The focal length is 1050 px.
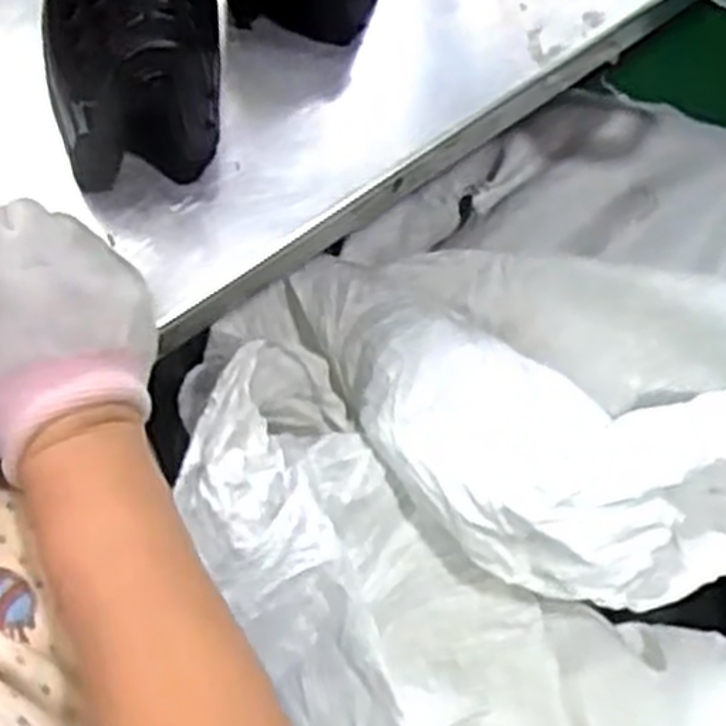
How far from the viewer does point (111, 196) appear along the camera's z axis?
486 mm

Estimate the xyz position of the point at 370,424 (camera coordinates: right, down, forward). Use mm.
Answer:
(2, 30, 580)

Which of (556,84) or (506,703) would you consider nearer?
(556,84)

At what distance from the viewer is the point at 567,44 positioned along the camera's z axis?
527mm

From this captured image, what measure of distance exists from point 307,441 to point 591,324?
22.5cm

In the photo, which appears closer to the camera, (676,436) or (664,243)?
(676,436)

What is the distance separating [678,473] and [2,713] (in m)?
0.33

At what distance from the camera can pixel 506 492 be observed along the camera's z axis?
1.758 feet

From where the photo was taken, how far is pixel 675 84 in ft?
4.36

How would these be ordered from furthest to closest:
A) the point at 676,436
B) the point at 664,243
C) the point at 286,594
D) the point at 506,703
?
the point at 664,243, the point at 506,703, the point at 676,436, the point at 286,594

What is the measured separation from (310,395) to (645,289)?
24.8cm

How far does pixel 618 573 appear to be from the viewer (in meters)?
0.54

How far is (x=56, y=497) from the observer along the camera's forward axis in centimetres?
40.6

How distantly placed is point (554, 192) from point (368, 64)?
25.4 cm

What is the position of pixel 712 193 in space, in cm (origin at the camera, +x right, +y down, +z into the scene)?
(23.7, -11.9, 74.0)

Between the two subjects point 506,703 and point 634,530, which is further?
point 506,703

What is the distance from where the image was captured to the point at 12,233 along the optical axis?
0.42m

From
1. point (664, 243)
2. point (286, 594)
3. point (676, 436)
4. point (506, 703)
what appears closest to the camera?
point (286, 594)

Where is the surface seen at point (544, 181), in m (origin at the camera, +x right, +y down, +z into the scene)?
(0.127, -0.131, 0.750)

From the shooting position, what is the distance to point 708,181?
2.421 feet

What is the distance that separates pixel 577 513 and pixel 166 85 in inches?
11.14

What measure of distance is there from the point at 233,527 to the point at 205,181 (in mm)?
161

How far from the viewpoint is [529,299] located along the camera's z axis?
0.70 m
